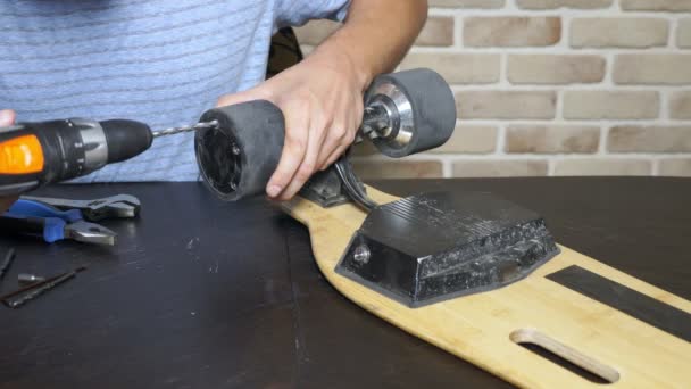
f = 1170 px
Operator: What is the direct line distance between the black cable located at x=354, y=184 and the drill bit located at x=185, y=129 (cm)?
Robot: about 21.9 cm
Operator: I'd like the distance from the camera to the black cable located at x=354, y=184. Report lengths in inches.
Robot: about 49.5 in
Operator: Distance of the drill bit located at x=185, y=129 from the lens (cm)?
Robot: about 111.8 cm
